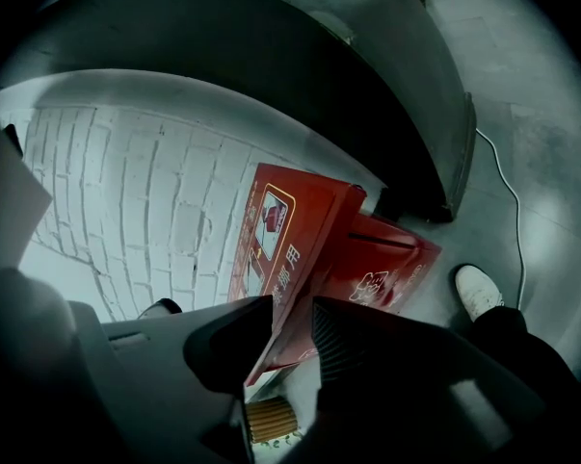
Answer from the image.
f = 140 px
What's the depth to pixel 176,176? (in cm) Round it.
Pixel 176,176 sits about 23 centimetres away.
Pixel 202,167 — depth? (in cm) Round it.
Roughly 25 centimetres from the viewpoint.
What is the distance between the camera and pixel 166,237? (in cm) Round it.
Roughly 27 centimetres.
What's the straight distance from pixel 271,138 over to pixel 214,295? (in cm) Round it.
Estimated: 44 centimetres.
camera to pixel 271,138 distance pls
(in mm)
260 millimetres.
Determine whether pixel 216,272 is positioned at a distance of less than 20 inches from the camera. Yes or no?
Yes
